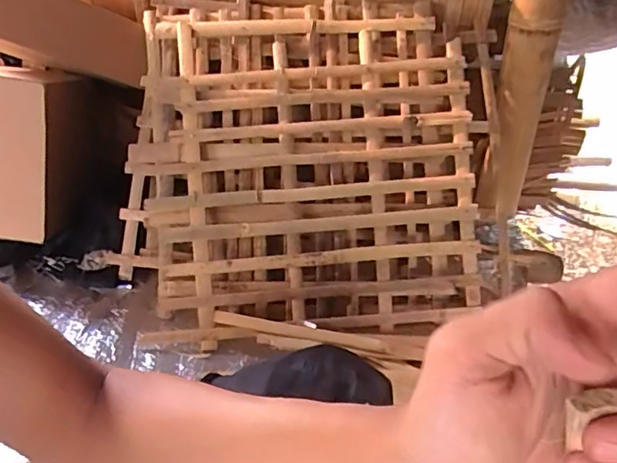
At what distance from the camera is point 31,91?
2.611 feet

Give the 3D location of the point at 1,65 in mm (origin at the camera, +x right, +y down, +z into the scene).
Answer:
(-595, -321, 1045)

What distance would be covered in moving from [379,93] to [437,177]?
0.162 m

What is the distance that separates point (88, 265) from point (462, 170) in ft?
2.107

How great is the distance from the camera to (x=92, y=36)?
84.5 centimetres

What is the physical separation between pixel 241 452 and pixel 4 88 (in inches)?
29.21

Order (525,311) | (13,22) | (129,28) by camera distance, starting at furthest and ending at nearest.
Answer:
(129,28) → (13,22) → (525,311)

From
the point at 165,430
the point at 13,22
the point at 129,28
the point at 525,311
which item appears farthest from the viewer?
the point at 129,28

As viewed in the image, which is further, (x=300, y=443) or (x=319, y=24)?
(x=319, y=24)

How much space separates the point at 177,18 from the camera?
90.9 centimetres

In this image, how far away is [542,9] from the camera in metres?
0.862

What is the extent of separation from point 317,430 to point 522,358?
0.369 ft

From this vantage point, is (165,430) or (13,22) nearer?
(165,430)

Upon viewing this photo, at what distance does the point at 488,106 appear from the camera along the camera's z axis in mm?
911

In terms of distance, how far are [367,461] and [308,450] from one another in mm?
39

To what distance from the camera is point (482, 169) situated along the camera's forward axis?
1.076 metres

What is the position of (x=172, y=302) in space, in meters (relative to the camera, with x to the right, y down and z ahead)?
(-0.210, 0.110, 0.835)

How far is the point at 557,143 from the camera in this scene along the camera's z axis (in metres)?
1.121

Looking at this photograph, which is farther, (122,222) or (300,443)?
(122,222)

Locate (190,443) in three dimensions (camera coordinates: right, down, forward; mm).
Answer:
(-65, 117, 297)

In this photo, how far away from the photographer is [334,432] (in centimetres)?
25.7

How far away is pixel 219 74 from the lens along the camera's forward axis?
34.44 inches

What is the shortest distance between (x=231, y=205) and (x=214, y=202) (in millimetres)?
35
